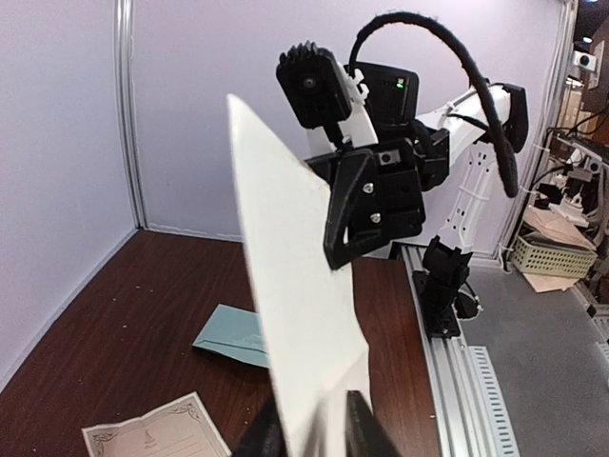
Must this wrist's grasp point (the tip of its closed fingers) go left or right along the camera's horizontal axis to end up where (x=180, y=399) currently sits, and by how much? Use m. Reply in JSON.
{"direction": "left", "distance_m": 0.194}

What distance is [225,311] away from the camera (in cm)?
56.8

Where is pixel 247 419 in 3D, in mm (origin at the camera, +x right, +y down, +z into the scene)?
(-91, 252, 392)

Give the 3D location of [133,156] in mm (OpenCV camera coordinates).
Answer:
(-474, -215, 739)

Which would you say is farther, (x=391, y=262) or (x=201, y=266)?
(x=391, y=262)

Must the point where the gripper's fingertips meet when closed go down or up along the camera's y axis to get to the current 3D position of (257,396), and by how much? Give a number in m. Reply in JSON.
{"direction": "down", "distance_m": 0.179}

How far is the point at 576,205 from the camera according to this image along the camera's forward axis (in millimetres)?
1032

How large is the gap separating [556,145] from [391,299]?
1.814 feet

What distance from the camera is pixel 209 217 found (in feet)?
2.676

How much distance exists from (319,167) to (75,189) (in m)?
0.624

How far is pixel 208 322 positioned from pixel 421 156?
1.461 feet

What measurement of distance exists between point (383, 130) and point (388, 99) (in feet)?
0.095

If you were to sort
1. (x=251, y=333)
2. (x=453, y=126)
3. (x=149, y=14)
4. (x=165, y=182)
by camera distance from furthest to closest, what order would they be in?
(x=165, y=182), (x=149, y=14), (x=251, y=333), (x=453, y=126)

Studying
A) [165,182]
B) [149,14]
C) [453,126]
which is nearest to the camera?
[453,126]

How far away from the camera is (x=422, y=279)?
686mm

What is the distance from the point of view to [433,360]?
0.503 meters

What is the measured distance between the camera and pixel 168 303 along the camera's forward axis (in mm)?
571

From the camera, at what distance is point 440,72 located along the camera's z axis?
58.6cm

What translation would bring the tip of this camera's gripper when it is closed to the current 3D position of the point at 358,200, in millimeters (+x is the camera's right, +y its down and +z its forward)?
(27, -77, 106)

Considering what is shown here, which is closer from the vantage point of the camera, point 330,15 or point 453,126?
point 453,126

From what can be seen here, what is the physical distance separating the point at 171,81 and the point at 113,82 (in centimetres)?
15.3

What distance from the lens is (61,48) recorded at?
414mm

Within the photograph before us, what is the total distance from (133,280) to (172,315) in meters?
0.152

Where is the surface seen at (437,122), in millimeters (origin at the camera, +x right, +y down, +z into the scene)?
(147, -137, 345)

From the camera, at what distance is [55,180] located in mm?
490

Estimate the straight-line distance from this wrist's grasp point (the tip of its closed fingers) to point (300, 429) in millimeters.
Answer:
16

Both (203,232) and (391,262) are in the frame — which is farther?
(203,232)
